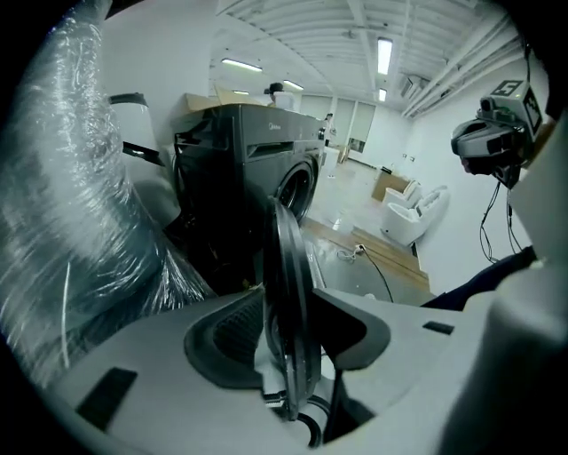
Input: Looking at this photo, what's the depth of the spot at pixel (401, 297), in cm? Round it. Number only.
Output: 74
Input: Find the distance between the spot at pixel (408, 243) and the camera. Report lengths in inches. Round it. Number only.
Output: 60
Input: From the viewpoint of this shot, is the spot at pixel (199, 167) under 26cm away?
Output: No.
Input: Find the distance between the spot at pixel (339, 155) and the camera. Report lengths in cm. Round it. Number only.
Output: 411
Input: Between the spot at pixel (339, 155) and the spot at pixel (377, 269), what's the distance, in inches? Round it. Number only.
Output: 171
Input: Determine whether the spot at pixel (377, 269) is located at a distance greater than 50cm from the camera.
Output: Yes.
